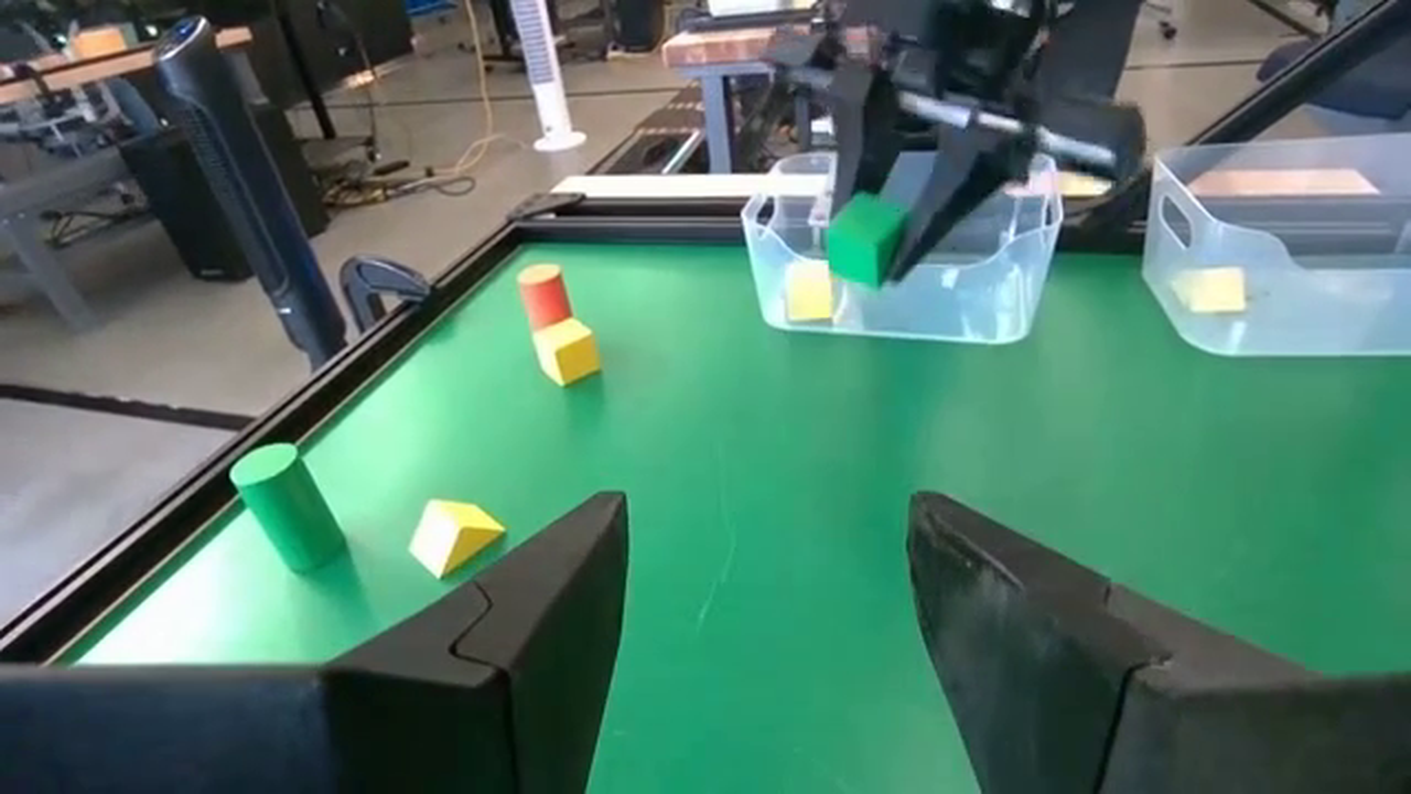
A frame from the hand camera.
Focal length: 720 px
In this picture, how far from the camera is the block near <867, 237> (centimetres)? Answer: 32.7 centimetres.
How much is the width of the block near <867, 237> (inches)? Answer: 1.2 inches.
